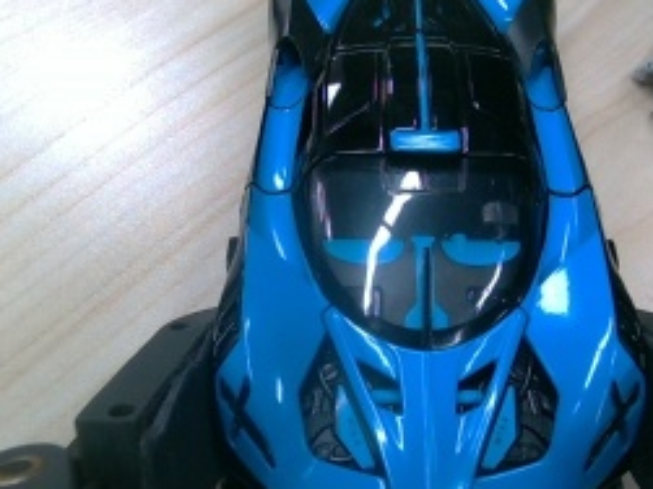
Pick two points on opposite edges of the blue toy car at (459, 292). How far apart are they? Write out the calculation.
Physical size ~ 5.9 cm
Edges: (225, 292), (625, 292)
Size in pixels = 625 - 225 = 400 px
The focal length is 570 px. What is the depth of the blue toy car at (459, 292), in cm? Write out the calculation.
Depth = focal length * physical size / size in pixels = 570 * 5.9 / 400 = 8.4 cm
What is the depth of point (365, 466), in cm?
7.3
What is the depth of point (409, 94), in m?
0.09
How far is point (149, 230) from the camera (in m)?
0.13
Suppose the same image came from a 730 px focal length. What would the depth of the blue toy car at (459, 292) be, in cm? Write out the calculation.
Depth = focal length * physical size / size in pixels = 730 * 5.9 / 400 = 10.8 cm
